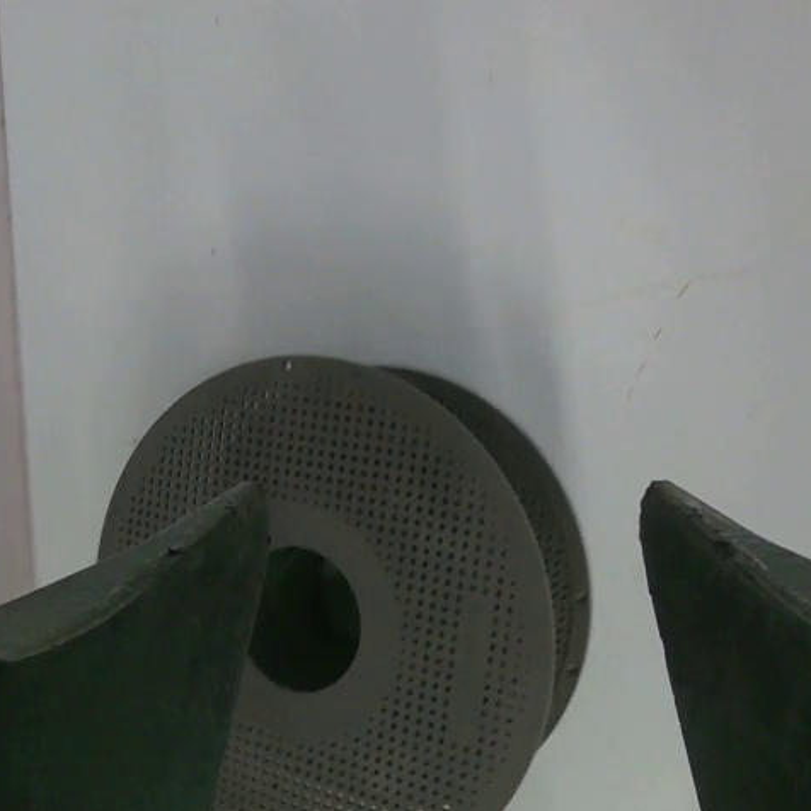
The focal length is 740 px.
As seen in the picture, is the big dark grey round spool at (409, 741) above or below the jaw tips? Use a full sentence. The big dark grey round spool at (409, 741) appears below the jaw tips in the picture.
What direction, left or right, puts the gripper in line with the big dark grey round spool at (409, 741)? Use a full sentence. The lateral correction needed for the big dark grey round spool at (409, 741) is to the left.
